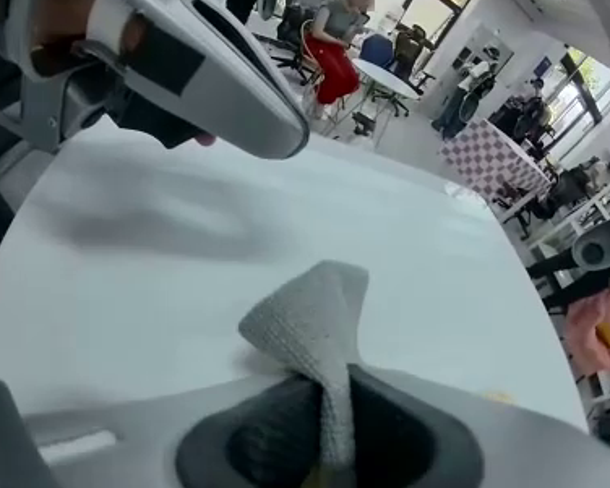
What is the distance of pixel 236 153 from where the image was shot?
9.44 inches

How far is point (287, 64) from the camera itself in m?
2.507

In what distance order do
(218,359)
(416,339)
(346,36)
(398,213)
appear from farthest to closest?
(346,36), (398,213), (416,339), (218,359)

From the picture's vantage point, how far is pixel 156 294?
146 millimetres

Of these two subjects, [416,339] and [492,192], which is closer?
[416,339]

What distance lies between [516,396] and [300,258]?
0.278 m

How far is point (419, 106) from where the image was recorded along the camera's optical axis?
3.925 m

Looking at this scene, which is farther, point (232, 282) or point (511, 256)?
point (511, 256)

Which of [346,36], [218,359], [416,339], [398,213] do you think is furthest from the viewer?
[346,36]

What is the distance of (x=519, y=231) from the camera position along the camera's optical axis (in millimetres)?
2658

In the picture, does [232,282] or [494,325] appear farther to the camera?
[494,325]

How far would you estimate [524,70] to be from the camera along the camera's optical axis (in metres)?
2.975

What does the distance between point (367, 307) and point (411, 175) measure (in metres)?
0.242

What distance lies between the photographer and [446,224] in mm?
305

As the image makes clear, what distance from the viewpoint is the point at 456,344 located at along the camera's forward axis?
0.656 feet

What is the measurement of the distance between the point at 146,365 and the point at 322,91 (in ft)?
6.873

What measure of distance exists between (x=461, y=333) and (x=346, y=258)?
0.474 ft

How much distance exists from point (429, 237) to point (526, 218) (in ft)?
12.312

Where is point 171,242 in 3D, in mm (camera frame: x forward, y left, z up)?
(168, 97, 1)

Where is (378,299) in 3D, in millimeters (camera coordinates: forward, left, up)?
(203, -64, -49)

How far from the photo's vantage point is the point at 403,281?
8.80 inches

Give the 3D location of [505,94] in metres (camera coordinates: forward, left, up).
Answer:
(3.422, -3.886, 3.018)

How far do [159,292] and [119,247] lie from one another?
46mm
